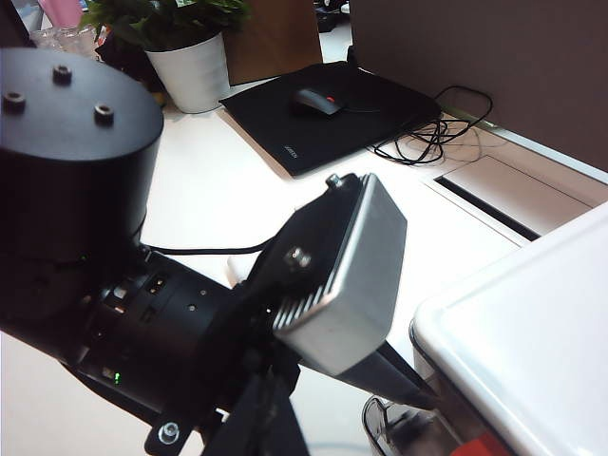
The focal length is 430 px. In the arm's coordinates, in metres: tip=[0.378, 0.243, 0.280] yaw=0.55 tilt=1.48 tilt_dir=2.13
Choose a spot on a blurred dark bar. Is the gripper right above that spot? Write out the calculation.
Blurred dark bar: pixel (275, 418)
Going straight down, the gripper lands: below the image
Gap right in the image ≈ 0.005 m
Gap up in the image ≈ -0.010 m, after correcting for the viewing angle (in raw pixels, the point is above the landing spot)
Image right, in the arm's axes = (cos(yaw), sin(yaw)) = (cos(0.55), sin(0.55)) = (0.853, 0.523)
Image up, in the arm's axes = (-sin(yaw), cos(yaw)) = (-0.523, 0.853)
Move = gap right × image right + gap up × image up = 0.005 × (0.853, 0.523) + (-0.010) × (-0.523, 0.853) = (0.009, -0.006) m
Target = tip + move = (0.378, 0.243) + (0.009, -0.006) = (0.387, 0.237) m
Distance to move = √(0.009² + (-0.006)²) = 0.011 m
Lined up (within 0.02 m)? 0.011 < 0.02, so yes
